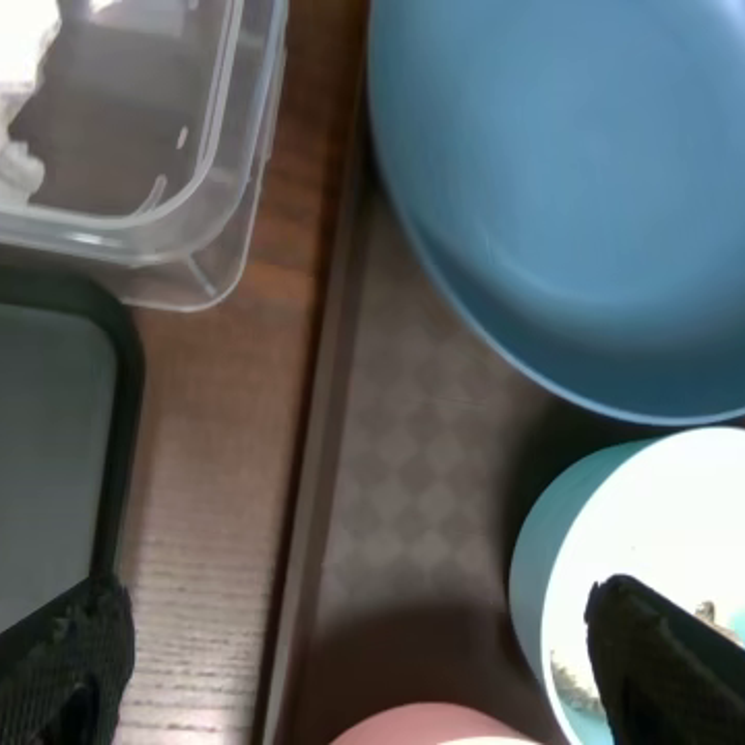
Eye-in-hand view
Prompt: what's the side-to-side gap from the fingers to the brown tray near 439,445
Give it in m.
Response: 0.029 metres right.

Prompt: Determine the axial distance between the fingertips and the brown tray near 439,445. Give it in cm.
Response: Around 13.2 centimetres to go.

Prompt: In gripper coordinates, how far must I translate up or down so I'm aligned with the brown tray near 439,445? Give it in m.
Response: The gripper should go 0.055 metres down.

